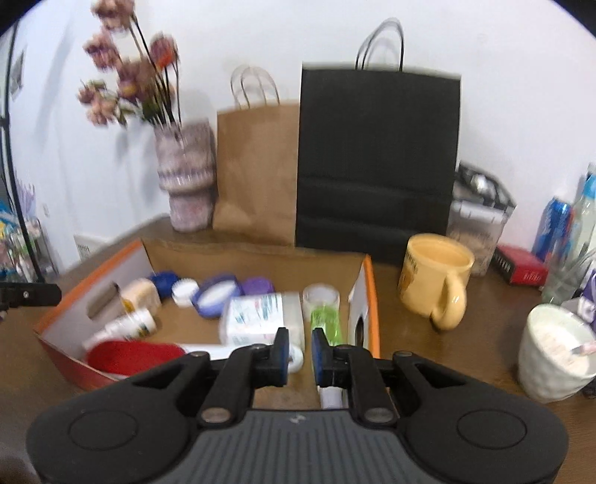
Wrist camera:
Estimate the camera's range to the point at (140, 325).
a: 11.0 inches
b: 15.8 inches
a: 11.0 inches
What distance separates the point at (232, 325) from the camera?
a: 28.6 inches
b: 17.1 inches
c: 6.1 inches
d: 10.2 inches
d: 10.2 inches
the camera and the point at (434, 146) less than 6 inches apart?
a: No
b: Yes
a: No
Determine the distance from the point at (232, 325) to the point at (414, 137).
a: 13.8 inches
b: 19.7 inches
a: 13.8 inches
